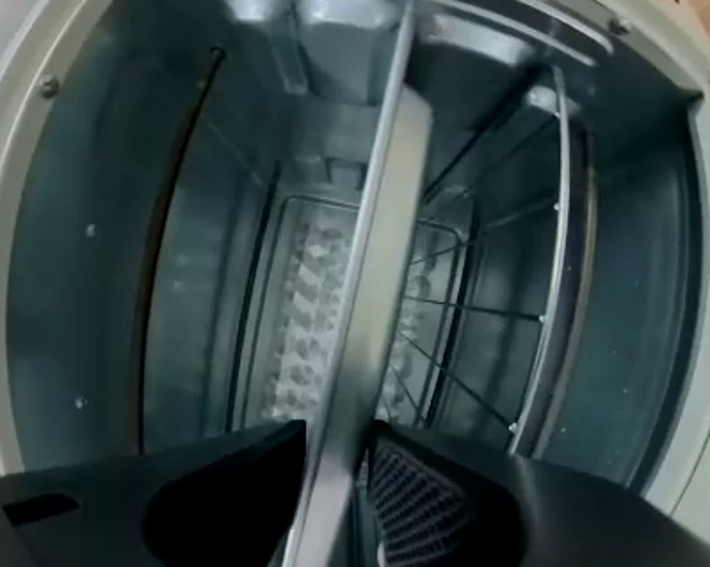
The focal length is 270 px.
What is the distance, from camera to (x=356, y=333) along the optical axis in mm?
86

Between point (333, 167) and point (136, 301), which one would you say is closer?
point (136, 301)

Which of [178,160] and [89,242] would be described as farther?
[178,160]

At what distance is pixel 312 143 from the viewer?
0.554 feet

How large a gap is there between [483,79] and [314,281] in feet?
0.711

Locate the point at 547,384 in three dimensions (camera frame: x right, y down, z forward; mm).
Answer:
(72, 37, 86)

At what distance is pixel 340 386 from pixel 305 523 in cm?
5.9

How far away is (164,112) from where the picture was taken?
10.2 cm

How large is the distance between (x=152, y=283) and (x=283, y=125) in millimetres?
117

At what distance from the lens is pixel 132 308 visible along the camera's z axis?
93mm

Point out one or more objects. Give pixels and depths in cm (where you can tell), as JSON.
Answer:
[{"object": "baking tray", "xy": [378, 240], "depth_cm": 8.7}, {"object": "wire rack", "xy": [564, 235]}]

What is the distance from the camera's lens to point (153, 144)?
0.337 feet

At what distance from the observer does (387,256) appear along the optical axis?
0.288ft

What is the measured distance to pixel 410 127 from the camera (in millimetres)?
90

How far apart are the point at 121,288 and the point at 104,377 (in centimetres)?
3.8

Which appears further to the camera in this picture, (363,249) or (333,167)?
(333,167)

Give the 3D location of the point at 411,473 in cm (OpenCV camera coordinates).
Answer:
(1.7, 5.5, 6.7)

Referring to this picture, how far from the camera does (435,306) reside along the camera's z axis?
265mm
